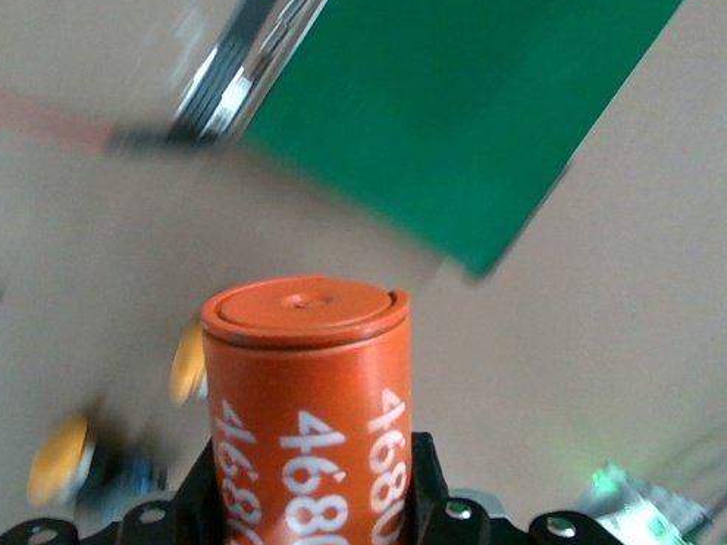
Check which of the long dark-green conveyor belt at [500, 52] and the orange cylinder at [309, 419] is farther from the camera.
The long dark-green conveyor belt
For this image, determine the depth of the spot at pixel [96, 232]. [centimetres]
30.2 centimeters
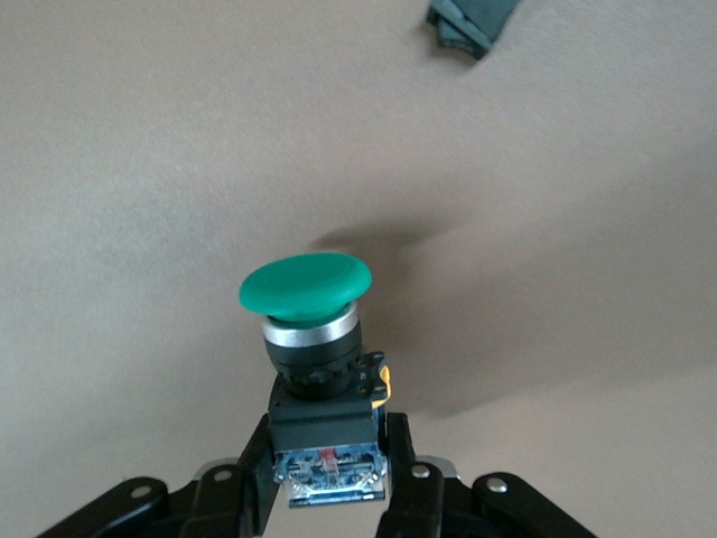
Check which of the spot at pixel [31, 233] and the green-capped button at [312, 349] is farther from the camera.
The spot at pixel [31, 233]
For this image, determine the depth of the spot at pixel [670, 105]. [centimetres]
13.1 centimeters
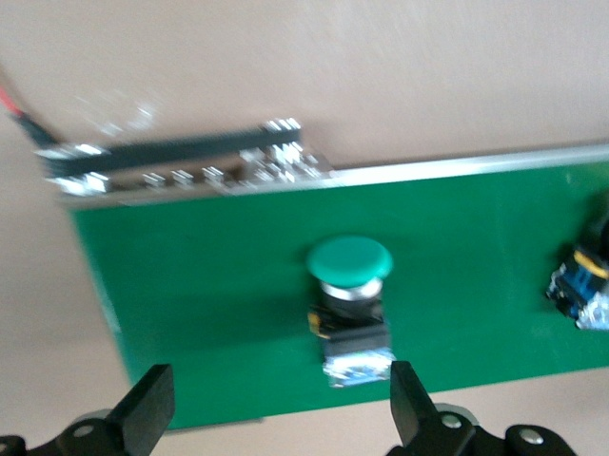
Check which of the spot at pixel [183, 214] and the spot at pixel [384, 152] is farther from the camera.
The spot at pixel [384, 152]
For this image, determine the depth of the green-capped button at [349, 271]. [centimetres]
18.6 centimeters
